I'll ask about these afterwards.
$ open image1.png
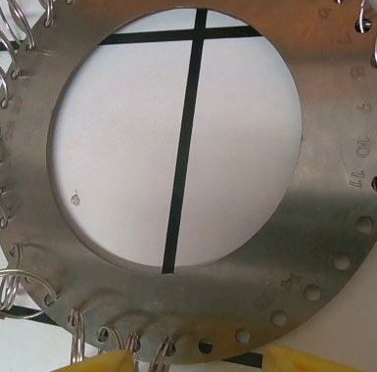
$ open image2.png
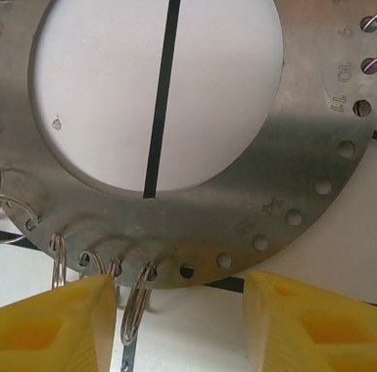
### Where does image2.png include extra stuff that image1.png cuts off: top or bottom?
bottom

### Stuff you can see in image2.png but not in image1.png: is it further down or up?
down

